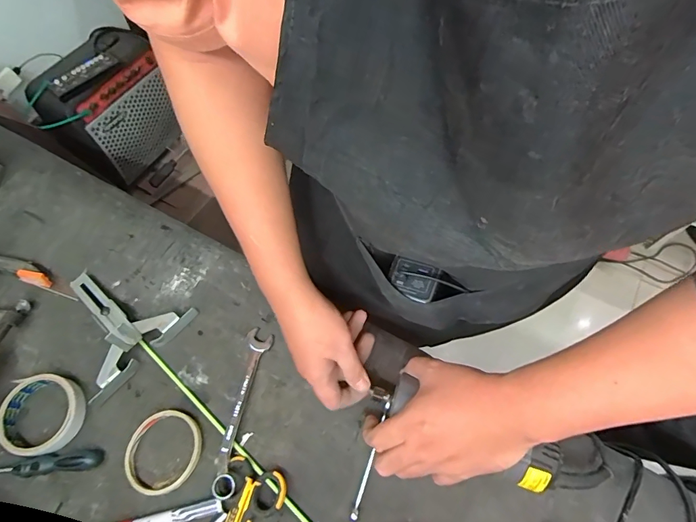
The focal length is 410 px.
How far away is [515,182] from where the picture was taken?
166 millimetres

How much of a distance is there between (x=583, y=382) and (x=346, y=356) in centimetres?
21.3

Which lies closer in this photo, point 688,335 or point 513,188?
point 513,188

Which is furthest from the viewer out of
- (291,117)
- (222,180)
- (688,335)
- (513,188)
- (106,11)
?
(106,11)

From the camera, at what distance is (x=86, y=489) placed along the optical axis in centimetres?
44.3

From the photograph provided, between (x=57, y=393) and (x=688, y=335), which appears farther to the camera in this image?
(x=57, y=393)

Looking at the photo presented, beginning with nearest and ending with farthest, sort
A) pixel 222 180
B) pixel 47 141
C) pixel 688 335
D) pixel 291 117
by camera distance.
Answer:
pixel 291 117 → pixel 688 335 → pixel 222 180 → pixel 47 141

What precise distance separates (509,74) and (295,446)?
17.69 inches

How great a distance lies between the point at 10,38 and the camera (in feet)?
2.740

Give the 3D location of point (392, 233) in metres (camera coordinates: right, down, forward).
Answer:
(0.029, -0.018, 0.281)

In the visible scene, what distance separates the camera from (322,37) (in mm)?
188

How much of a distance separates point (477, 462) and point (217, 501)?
0.888ft

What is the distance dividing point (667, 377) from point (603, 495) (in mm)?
242

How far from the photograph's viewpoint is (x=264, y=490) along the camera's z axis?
44.8 centimetres

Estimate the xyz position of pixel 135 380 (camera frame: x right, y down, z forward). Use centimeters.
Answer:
(-26.6, 14.9, 49.7)

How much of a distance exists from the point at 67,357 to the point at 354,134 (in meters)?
0.493

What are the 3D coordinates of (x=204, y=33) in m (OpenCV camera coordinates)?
(-0.098, -0.155, 0.274)

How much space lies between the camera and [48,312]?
1.749 ft

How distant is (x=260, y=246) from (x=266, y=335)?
162 millimetres

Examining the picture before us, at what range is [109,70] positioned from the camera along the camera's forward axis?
0.923 metres

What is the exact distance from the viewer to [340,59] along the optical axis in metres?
0.196

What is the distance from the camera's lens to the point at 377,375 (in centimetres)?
51.0

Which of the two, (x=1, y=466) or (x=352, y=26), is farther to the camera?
(x=1, y=466)
